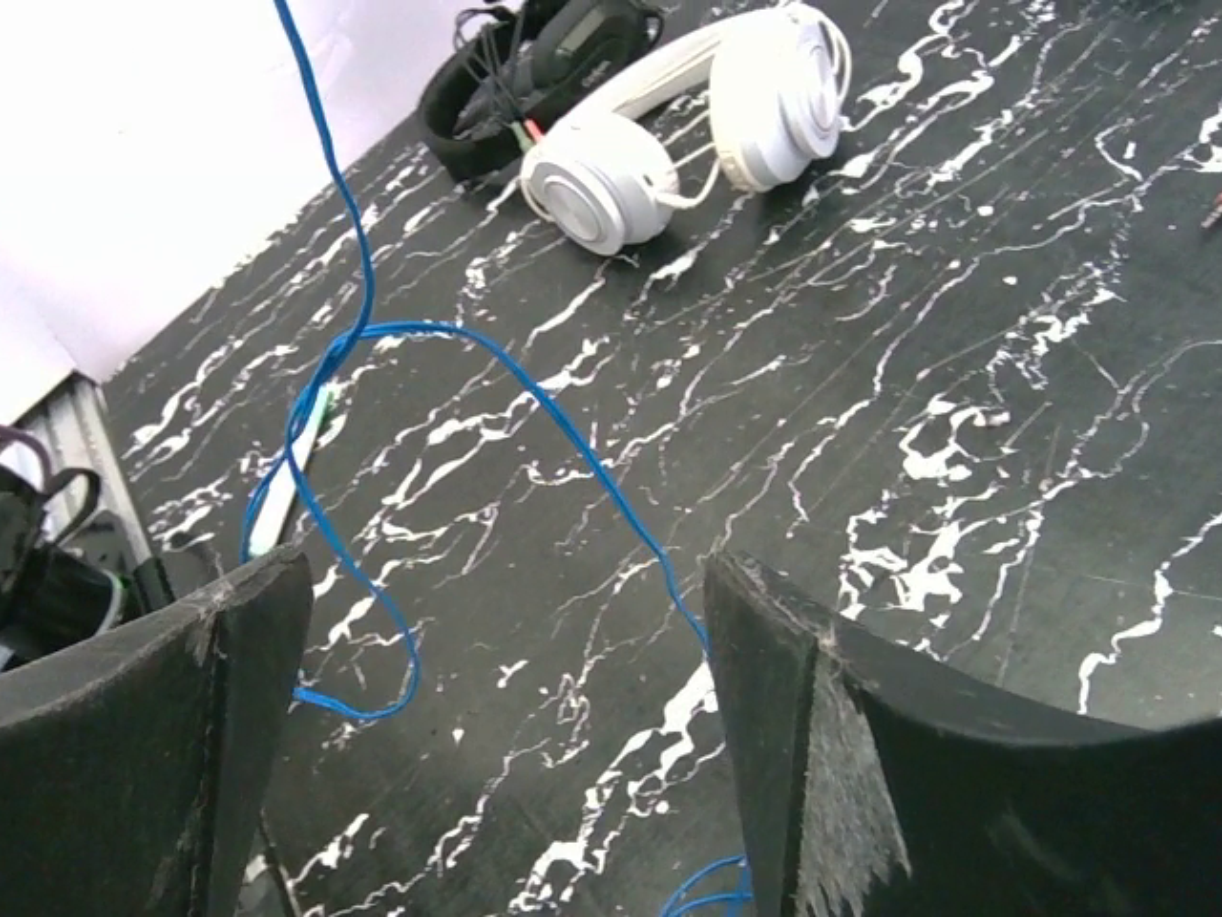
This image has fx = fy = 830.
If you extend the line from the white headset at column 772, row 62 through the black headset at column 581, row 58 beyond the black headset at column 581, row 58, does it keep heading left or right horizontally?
left

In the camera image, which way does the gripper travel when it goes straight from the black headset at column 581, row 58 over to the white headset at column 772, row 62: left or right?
right

